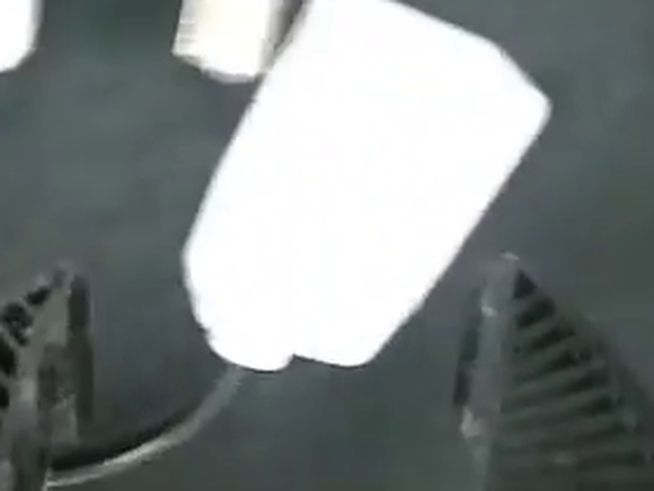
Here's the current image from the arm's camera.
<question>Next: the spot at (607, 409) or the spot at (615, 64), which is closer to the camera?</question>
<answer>The spot at (607, 409) is nearer the lens.</answer>
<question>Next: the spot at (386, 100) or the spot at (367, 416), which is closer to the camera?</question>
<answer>The spot at (386, 100) is nearer the lens.</answer>
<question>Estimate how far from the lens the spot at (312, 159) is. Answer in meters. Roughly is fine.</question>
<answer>Approximately 0.15 meters.</answer>
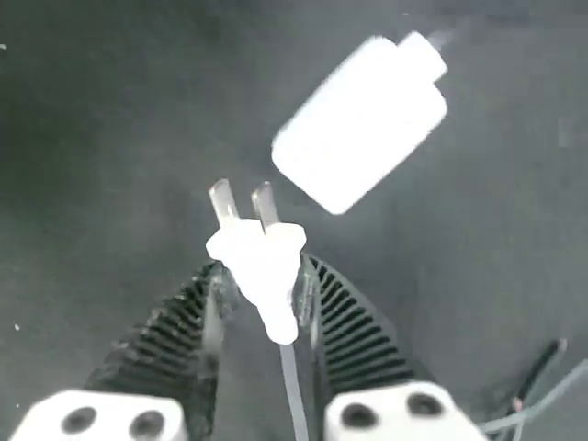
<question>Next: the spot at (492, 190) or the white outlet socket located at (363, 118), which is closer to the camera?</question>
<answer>The white outlet socket located at (363, 118) is nearer the lens.</answer>
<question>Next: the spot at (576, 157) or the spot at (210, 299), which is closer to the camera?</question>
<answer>The spot at (210, 299) is nearer the lens.</answer>
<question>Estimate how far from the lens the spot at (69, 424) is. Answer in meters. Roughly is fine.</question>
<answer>Approximately 0.07 meters.</answer>
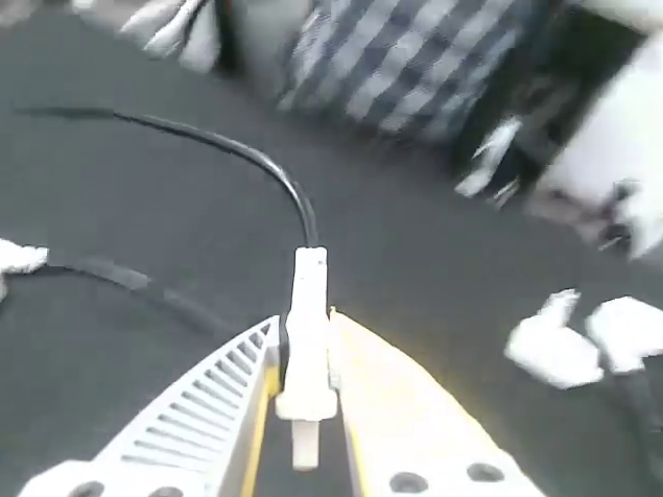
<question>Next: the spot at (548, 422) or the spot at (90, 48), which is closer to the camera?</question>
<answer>The spot at (548, 422) is nearer the lens.</answer>
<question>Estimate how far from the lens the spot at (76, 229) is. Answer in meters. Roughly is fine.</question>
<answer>Approximately 0.32 meters.</answer>
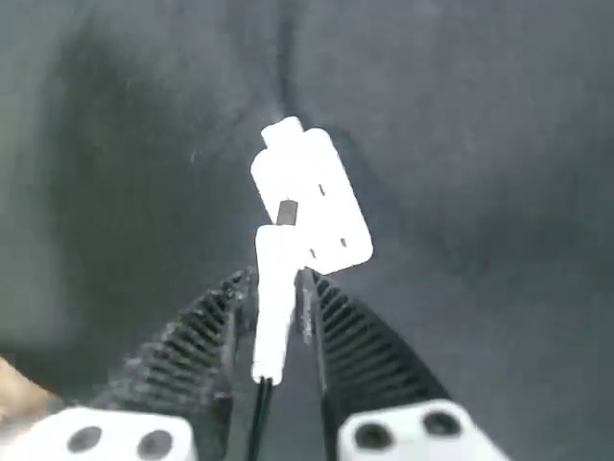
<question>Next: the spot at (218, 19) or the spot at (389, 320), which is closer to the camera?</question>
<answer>The spot at (218, 19) is nearer the lens.</answer>
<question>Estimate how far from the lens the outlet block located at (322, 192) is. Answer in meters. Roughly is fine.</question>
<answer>Approximately 0.15 meters.</answer>
